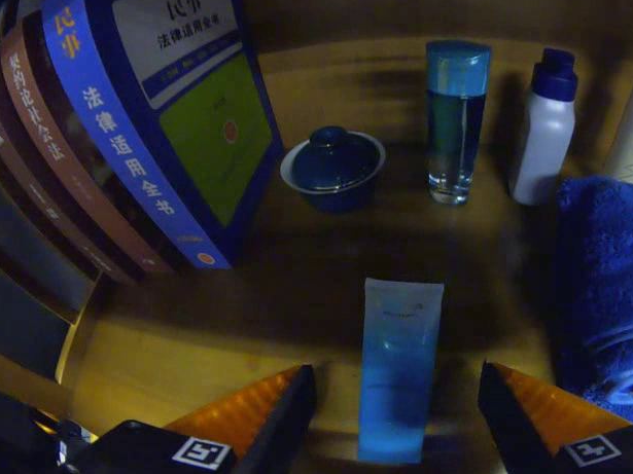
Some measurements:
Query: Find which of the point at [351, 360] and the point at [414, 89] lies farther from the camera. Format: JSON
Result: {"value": "point at [414, 89]"}
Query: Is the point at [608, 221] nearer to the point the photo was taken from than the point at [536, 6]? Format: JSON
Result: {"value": true}
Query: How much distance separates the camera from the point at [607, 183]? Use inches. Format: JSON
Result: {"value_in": 5.0}
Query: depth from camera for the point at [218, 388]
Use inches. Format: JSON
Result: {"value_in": 7.5}
